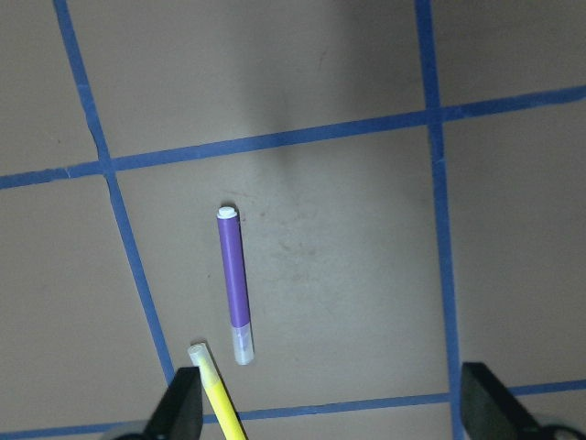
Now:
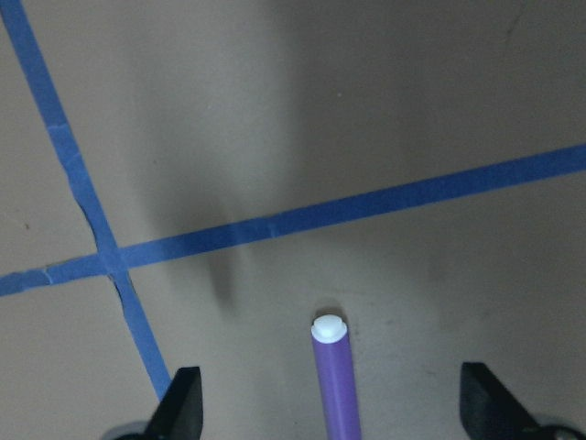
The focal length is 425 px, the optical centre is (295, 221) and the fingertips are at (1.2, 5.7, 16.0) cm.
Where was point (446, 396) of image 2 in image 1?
[294, 263]
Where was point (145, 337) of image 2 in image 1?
[122, 215]
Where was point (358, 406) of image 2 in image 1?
[245, 269]
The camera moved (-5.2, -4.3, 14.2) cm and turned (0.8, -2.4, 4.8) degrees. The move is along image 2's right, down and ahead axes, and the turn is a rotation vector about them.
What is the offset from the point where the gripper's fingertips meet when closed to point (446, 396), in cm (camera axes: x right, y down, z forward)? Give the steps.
Same point in image 1: (294, 263)
Lens distortion: small
Without the rotation = (294, 263) rotated by (-0.8, 2.4, -4.8) degrees = (316, 268)
Parallax in x = 316 - 446 = -130 px
Pixels from centre = 316 - 295 = 21 px
Depth = (focal length * move right - pixels from centre * move ahead) / parallax = (425 * (-5.2) - 21 * 14.2) / (-130) = (-2210 - 298.2) / (-130) = -2508.2 / (-130) = 19.3 cm
Right of the camera = (x - centre x) * depth / focal length = (446 - 295) * 19.3 / 425 = 6.9 cm
Down from the camera = (y - centre y) * depth / focal length = (396 - 221) * 19.3 / 425 = 7.9 cm
From the fingertips = (right, down, depth) - fingertips = (6.9, 7.9, 19.3) - (1.2, 5.7, 16.0) = (5.7, 2.2, 3.3) cm
Would the fingertips close on that exact spot? no
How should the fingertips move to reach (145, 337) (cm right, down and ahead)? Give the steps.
Same point in image 1: (122, 215)
Lens distortion: small
Without the rotation = (122, 215) rotated by (-0.8, 2.4, -4.8) degrees = (143, 235)
Parallax in y = 235 - 337 = -102 px
Pixels from centre = 235 - 221 = 14 px
Depth = (focal length * move down - pixels from centre * move ahead) / parallax = (425 * (-4.3) - 14 * 14.2) / (-102) = (-1827.5 - 198.8) / (-102) = -2026.3 / (-102) = 19.9 cm
Right of the camera = (x - centre x) * depth / focal length = (145 - 295) * 19.9 / 425 = -7.0 cm
Down from the camera = (y - centre y) * depth / focal length = (337 - 221) * 19.9 / 425 = 5.4 cm
From the fingertips = (right, down, depth) - fingertips = (-7.0, 5.4, 19.9) - (1.2, 5.7, 16.0) = (-8.2, -0.3, 3.9) cm
Would the fingertips close on that exact spot? no
